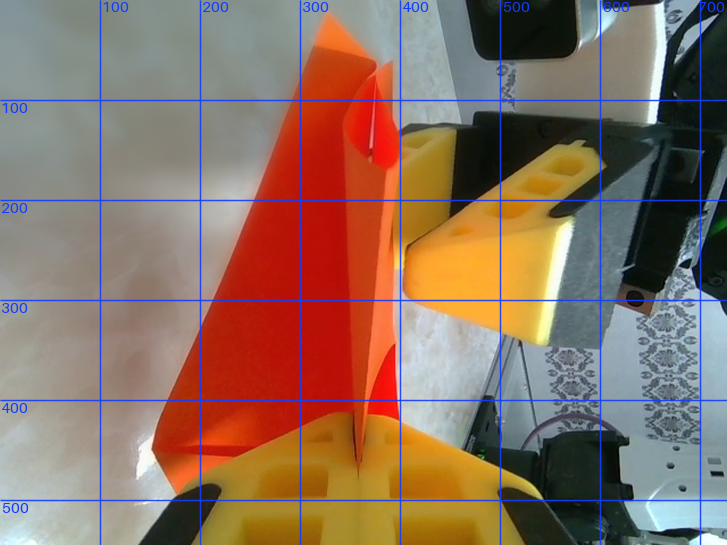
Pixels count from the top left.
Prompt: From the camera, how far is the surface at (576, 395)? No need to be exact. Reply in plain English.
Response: I'd say 0.73 metres.

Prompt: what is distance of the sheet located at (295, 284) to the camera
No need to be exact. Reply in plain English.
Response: The camera is 0.11 metres from the sheet located at (295, 284).

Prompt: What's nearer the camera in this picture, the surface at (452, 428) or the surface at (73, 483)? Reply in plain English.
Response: The surface at (73, 483) is the nearer one.

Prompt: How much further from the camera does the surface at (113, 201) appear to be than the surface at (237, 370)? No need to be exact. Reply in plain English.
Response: It's 0.06 metres farther away.

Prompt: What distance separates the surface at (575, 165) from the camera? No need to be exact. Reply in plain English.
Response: 0.12 metres, roughly.

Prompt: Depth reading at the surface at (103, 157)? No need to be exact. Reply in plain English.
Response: Estimated at 0.16 metres.

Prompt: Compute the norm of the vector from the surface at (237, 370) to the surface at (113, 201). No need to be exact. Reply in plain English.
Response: Straight line: 0.10 metres.

